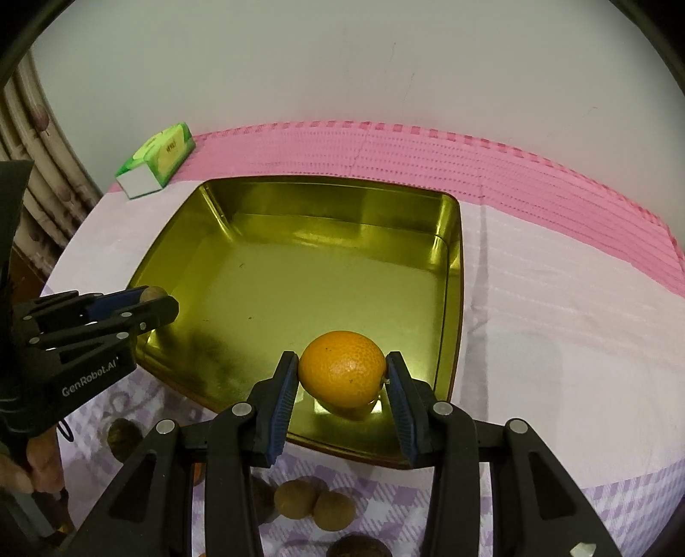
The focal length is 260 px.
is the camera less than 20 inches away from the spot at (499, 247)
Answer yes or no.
yes
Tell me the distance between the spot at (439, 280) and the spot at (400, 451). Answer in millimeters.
124 millimeters
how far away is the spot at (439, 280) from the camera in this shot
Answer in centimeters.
19.0 centimeters
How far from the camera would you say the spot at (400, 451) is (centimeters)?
13.3 centimeters
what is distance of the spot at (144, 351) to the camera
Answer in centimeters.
18.4 centimeters
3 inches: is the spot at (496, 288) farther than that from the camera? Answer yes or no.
yes
